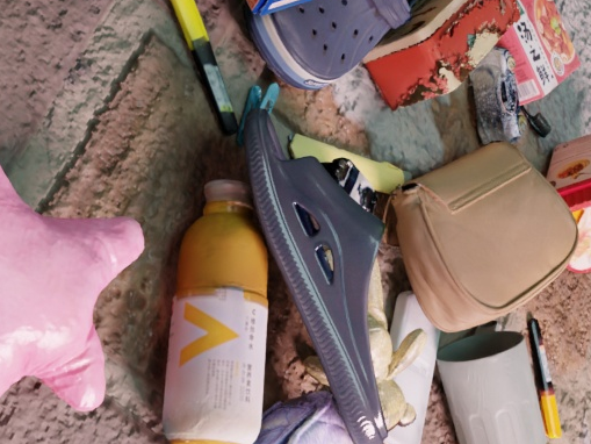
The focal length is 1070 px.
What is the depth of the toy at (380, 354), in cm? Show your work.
Edge pixels: (380, 261), (305, 368)
Actual size parallel to the image plane ≈ 10.7 cm
Size in the image = √((380 − 305)² + (368 − 261)²) = 131 px
Depth = focal length × actual size ÷ size in the image = 1070 × 10.7 ÷ 131 = 87.4 cm
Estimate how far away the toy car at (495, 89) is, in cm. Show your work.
Edge pixels: (496, 46), (511, 143)
Actual size parallel to the image plane ≈ 10.0 cm
Size in the image = √((511 − 496)² + (143 − 46)²) = 98 px
Depth = focal length × actual size ÷ size in the image = 1070 × 10.0 ÷ 98 = 109.2 cm
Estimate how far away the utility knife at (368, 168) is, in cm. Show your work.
Edge pixels: (288, 145), (403, 183)
Actual size parallel to the image plane ≈ 10.6 cm
Size in the image = √((403 − 288)² + (183 − 145)²) = 121 px
Depth = focal length × actual size ÷ size in the image = 1070 × 10.6 ÷ 121 = 93.7 cm
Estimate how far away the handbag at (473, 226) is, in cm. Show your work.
Edge pixels: (406, 276), (563, 198)
Actual size parallel to the image plane ≈ 16.2 cm
Size in the image = √((563 − 406)² + (276 − 198)²) = 175 px
Depth = focal length × actual size ÷ size in the image = 1070 × 16.2 ÷ 175 = 99.1 cm
